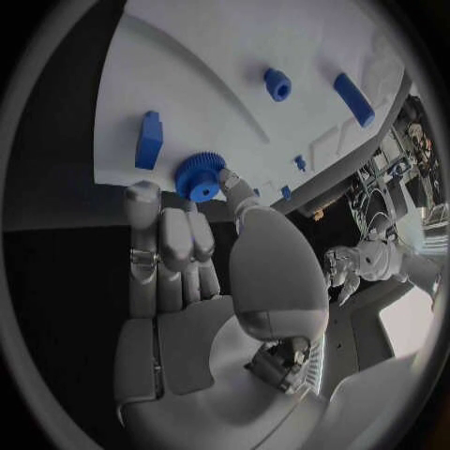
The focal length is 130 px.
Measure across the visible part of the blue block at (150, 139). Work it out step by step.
True size ≈ 3.1 cm
Edge pixels: (144, 168), (156, 112)
Size in pixels = √((156 − 144)² + (168 − 112)²) = 57 px
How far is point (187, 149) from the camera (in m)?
0.10
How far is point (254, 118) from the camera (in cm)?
9.2
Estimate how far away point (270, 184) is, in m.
0.22
